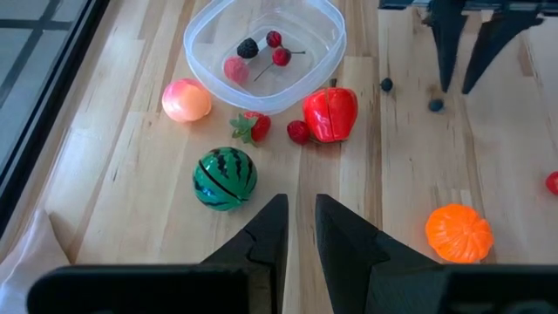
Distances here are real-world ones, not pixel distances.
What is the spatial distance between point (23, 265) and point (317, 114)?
299mm

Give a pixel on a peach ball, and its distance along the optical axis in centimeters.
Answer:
[186, 99], 30.9 centimeters

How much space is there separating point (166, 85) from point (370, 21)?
0.284 meters

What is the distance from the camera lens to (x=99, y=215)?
30.6 centimetres

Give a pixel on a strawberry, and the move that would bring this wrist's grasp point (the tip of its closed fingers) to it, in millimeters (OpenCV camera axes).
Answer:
(253, 128), offset (-40, -53, 196)

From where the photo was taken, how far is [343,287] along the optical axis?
7.5 cm

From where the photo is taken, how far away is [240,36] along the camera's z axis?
1.266 ft

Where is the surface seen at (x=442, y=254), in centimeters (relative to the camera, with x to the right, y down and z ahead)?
(14.3, 8.4, 24.9)

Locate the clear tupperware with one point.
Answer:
(196, 60)

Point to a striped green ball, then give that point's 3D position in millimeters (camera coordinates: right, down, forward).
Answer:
[225, 178], at (-49, 16, 251)

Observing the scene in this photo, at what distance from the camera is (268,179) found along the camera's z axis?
30.6 cm

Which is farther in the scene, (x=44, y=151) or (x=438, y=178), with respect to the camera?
(x=44, y=151)

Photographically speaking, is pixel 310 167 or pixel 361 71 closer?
pixel 310 167

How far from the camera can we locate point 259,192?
301 mm

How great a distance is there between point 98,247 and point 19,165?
0.473 feet

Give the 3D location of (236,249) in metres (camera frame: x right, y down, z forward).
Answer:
(-0.010, 0.020, 0.064)

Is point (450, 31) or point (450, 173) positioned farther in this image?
point (450, 173)

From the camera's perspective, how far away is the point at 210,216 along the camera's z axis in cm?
29.6

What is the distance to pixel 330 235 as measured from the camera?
0.278 ft

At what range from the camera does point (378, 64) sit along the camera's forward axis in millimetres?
351

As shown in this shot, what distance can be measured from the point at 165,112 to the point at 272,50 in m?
0.160
